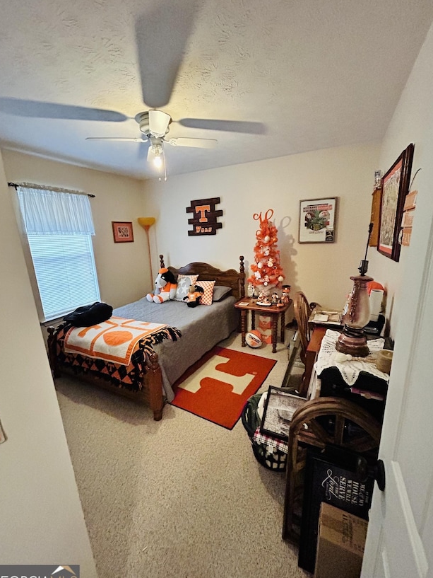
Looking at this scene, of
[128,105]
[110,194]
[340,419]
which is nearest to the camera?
[340,419]

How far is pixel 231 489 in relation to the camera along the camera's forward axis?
1442 mm

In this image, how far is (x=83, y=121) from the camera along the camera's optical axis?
196cm

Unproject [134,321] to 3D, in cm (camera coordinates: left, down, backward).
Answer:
(90, 36, -254)

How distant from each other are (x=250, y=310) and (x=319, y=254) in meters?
1.18

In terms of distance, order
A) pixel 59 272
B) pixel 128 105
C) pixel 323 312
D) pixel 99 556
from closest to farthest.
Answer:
pixel 99 556, pixel 128 105, pixel 323 312, pixel 59 272

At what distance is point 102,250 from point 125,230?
539 mm

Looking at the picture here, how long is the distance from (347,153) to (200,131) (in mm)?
1753

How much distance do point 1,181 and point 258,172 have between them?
10.3ft

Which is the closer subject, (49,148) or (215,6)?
(215,6)

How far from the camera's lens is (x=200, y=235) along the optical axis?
3.82 meters

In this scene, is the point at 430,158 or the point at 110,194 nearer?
the point at 430,158

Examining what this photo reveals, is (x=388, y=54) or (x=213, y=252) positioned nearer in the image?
(x=388, y=54)

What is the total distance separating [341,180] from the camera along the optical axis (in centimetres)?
284

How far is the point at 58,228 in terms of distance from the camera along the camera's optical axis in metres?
2.95

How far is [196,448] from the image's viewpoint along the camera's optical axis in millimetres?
1722

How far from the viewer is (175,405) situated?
84.9 inches

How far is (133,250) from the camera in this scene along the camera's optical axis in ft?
13.2

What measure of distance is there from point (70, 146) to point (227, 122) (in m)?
1.67

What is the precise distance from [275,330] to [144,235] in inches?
112

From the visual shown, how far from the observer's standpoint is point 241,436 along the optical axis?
1815 millimetres

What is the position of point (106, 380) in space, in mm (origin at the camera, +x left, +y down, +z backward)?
(1059, 886, -2210)

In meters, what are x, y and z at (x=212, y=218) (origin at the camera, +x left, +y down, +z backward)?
(0.06, -1.08, -3.64)
